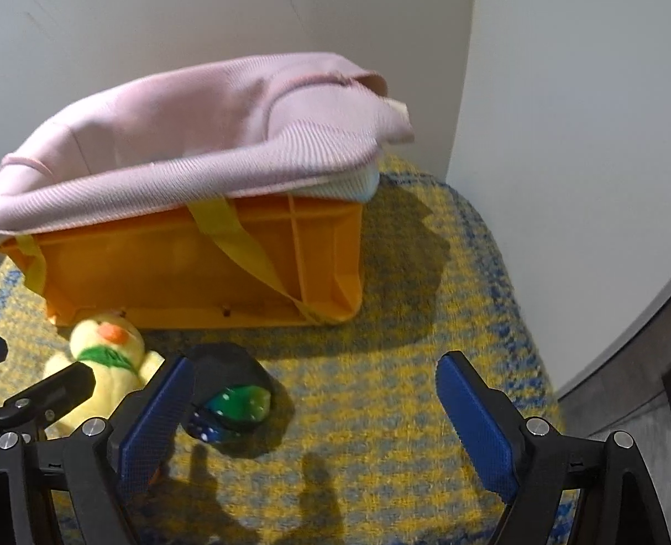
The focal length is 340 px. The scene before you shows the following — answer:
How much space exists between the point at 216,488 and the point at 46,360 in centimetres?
19.1

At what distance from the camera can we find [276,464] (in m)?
0.183

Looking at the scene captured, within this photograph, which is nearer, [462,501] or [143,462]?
[143,462]

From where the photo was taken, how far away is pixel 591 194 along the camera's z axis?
170 mm

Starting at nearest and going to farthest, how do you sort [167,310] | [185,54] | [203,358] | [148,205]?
[148,205], [203,358], [167,310], [185,54]

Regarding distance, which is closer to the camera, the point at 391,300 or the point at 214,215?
the point at 214,215

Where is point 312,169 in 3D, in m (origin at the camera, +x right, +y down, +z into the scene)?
(-0.009, -0.043, 0.140)

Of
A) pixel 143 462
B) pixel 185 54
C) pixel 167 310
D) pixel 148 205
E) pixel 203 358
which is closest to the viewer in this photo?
pixel 143 462

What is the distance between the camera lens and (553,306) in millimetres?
219

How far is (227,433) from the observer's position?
165 millimetres

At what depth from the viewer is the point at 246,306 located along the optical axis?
24.6 cm

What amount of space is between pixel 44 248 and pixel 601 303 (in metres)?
0.359

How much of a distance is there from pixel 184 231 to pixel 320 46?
28.1cm

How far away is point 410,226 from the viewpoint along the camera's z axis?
1.043 feet

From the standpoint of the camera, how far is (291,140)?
150 mm

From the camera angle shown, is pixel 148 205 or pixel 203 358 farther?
pixel 203 358

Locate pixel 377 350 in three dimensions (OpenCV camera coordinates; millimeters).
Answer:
(30, 54, 233)

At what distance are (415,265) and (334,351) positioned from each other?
100 mm

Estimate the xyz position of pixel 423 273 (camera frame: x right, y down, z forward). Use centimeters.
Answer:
(7.1, 0.1, 27.1)

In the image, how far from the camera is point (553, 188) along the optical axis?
0.696 ft

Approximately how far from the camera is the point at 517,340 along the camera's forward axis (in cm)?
22.7

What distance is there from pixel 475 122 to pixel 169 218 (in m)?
0.339

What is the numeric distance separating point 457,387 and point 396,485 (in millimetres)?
117
